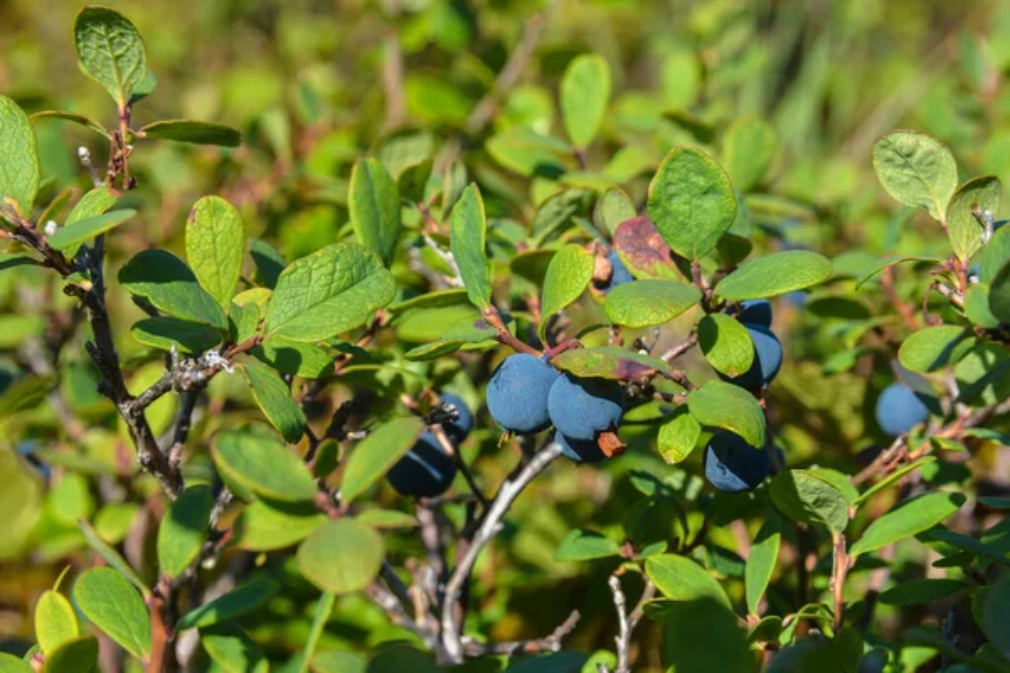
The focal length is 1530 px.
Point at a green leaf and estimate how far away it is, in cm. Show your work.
Location: (329, 293)
Opposite edges: (266, 322), (382, 268)
Size in the image = sqrt((382 - 266)**2 + (322 - 268)**2) = 128 px
Real size ~ 1.5 cm
Distance = focal length * real size / size in the image = 1530 * 1.5 / 128 = 17.9 cm
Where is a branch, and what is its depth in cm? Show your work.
Location: (483, 540)
Opposite edges: (446, 653), (551, 443)
Size in the image = sqrt((551 - 446)**2 + (653 - 443)**2) = 235 px
Real size ~ 3.1 cm
Distance = focal length * real size / size in the image = 1530 * 3.1 / 235 = 20.2 cm
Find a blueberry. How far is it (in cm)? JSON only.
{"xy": [520, 394], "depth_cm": 17.9}
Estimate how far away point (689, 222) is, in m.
0.182
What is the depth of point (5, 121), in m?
0.183
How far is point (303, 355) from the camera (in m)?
0.189
